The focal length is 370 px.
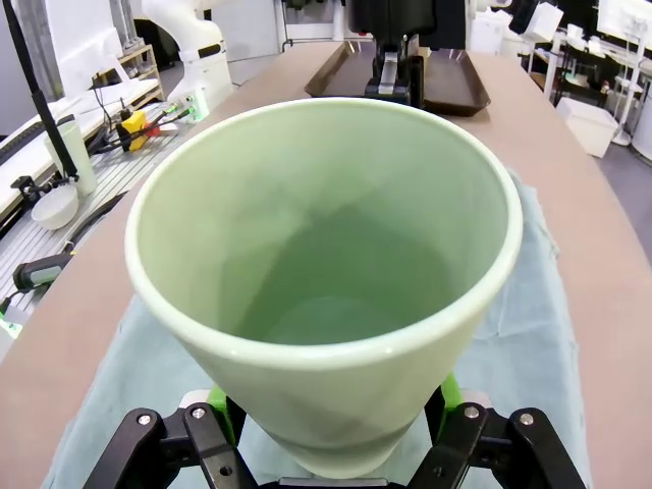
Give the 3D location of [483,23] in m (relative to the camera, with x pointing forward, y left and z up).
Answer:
(3.062, -1.625, 2.449)

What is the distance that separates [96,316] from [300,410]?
0.290 metres

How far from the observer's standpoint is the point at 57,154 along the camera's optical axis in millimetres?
557

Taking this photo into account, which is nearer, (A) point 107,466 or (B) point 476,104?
(A) point 107,466

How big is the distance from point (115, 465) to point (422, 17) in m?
0.259

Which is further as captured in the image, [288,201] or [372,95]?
[372,95]

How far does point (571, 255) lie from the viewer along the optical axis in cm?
29.5

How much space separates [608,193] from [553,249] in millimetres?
175

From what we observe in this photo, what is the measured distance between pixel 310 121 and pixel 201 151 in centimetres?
3.4

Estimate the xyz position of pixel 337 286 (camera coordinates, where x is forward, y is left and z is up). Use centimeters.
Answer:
(14.7, -0.4, -1.1)

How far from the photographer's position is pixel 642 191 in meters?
1.793

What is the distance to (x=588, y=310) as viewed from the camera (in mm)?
251

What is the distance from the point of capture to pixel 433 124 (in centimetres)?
9.0

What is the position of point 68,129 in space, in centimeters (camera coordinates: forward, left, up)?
(58.9, 52.5, 26.2)

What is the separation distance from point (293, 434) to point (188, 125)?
0.925 m

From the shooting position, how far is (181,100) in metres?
0.826

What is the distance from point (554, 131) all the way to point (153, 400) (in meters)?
0.609

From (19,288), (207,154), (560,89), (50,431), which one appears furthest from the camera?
(560,89)

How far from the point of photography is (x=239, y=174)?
0.105 m

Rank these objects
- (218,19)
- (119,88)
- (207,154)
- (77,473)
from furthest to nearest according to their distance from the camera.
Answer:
(218,19) > (119,88) > (77,473) > (207,154)

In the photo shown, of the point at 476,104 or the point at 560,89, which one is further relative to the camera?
the point at 560,89

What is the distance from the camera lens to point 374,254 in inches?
5.12

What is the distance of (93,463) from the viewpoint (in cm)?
17.2
